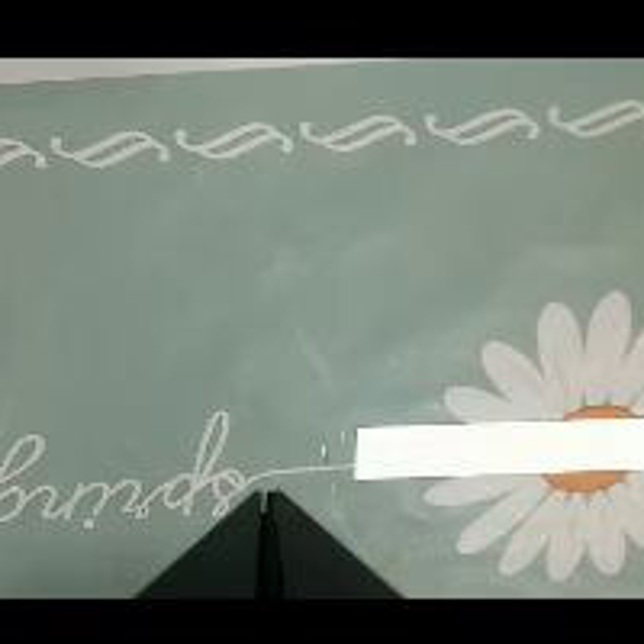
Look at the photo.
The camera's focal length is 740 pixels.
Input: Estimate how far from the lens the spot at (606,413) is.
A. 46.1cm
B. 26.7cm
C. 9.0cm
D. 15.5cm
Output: B. 26.7cm
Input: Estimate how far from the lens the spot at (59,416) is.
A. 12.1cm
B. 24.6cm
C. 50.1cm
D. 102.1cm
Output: B. 24.6cm
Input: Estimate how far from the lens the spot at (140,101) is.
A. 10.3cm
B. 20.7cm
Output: B. 20.7cm
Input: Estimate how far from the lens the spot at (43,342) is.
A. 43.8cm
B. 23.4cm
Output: B. 23.4cm
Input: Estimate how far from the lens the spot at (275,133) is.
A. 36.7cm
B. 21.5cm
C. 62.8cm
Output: B. 21.5cm
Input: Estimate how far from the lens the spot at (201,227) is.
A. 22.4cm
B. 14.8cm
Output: A. 22.4cm
